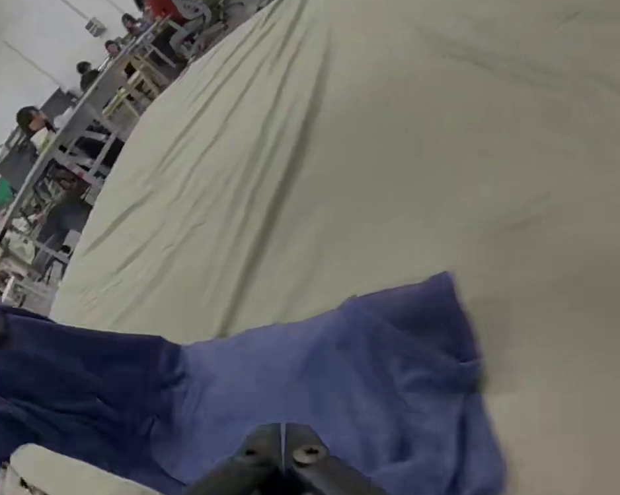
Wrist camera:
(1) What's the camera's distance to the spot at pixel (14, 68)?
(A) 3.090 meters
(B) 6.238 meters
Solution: B
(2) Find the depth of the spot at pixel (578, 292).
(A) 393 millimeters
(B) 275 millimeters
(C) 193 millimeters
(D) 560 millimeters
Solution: C
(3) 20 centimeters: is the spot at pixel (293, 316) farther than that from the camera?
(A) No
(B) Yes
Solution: B
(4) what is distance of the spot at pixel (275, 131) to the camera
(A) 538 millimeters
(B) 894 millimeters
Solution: A
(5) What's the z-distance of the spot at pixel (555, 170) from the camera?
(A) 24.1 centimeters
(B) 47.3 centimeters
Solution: A
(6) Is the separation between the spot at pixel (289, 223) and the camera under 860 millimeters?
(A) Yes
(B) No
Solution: A
